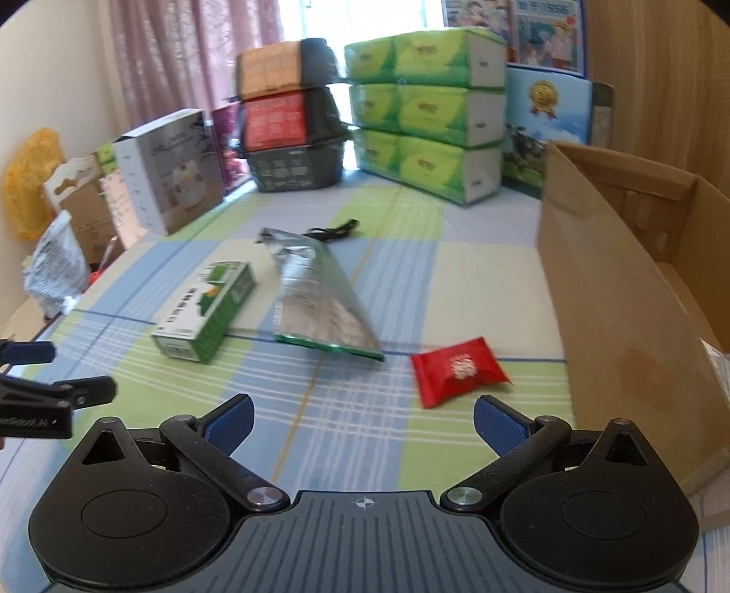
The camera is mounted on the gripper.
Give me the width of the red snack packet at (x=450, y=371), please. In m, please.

0.035 metres

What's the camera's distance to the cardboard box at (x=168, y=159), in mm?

435 millimetres

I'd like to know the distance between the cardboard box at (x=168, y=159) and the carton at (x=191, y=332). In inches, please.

13.9 inches

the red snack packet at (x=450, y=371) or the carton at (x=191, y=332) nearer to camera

The red snack packet

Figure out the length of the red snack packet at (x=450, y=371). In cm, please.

5.9 centimetres

